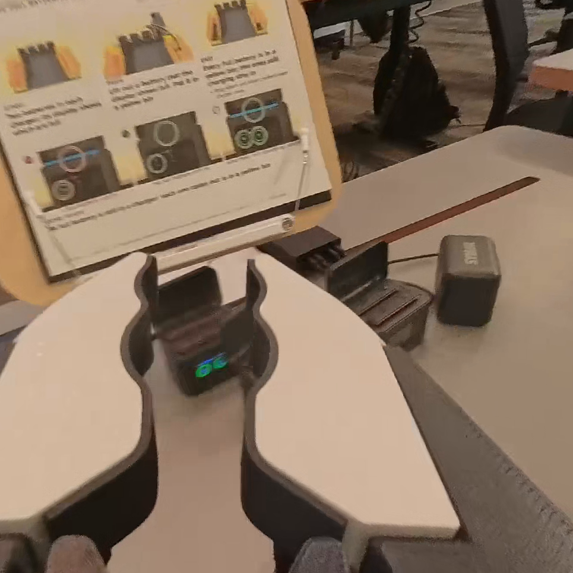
Pick the nearer of the surface at <85, 152> and the surface at <478, 331>. Answer: surface at <85, 152>
Looking at this photo, what's the depth of the surface at <520, 393>, in cm? Answer: 42.6
What is the Euclidean distance between the surface at <500, 233> and the surface at <143, 342>, in cm? Answer: 60.2
Camera-to-surface at <186, 402> range, in cm? Answer: 42.4
Tell me the distance from the viewpoint to the surface at <143, 342>. Measure in cm. Answer: 10.0
Estimate how far from the lens the surface at <469, 294> is. Measure in cm. Answer: 47.1
Tell me how far into the scene the surface at <500, 233> sits, measured from the camera. Measure in cm. Answer: 62.8
